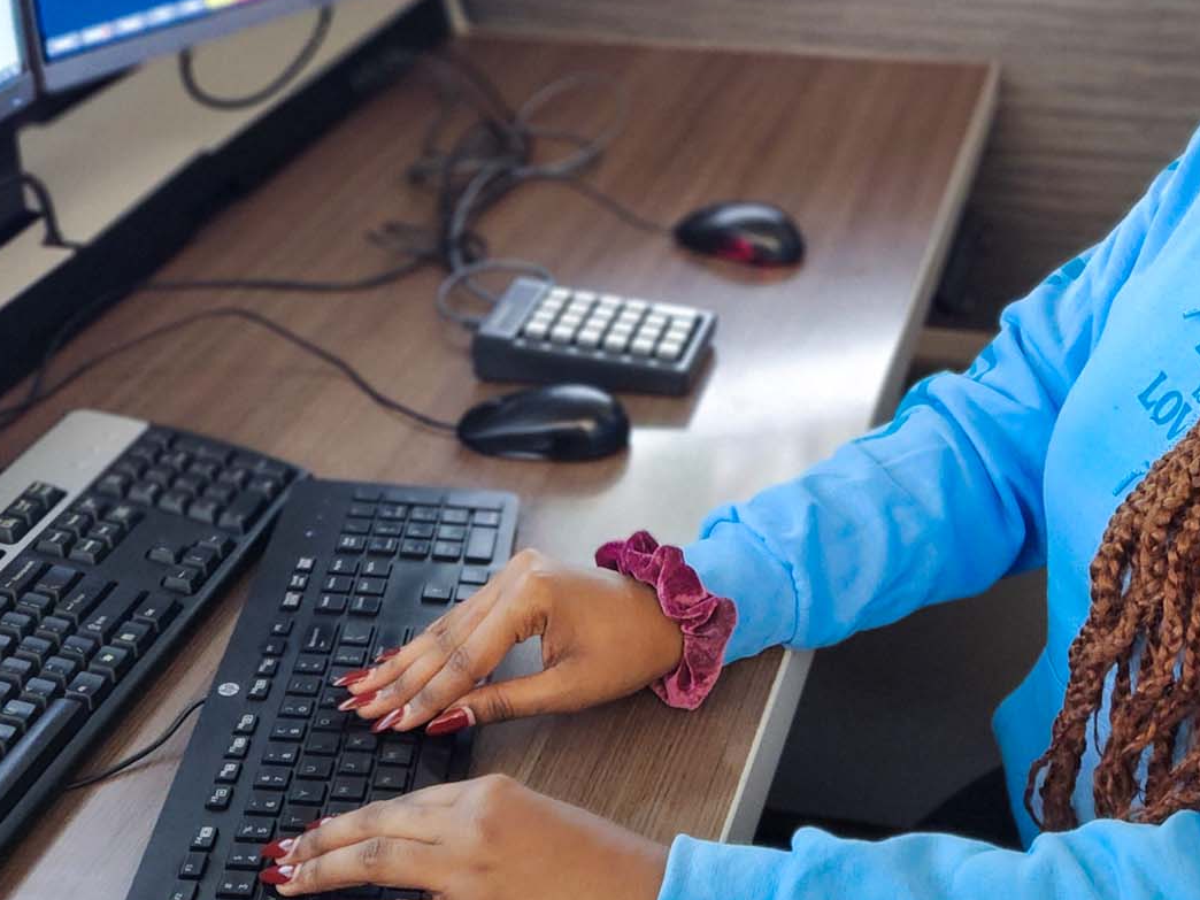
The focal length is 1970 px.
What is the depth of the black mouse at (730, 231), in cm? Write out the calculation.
Opposite edges: (675, 224), (805, 248)
Real span ~ 9.8 cm
Span in pixels = sqrt((805 - 675)**2 + (248 - 224)**2) = 132 px
Depth = focal length * real span / span in pixels = 1970 * 9.8 / 132 = 146.3 cm
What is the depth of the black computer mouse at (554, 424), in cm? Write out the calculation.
Opposite edges: (457, 424), (629, 424)
Real span ~ 10.4 cm
Span in pixels = 629 - 457 = 172 px
Depth = focal length * real span / span in pixels = 1970 * 10.4 / 172 = 119.1 cm
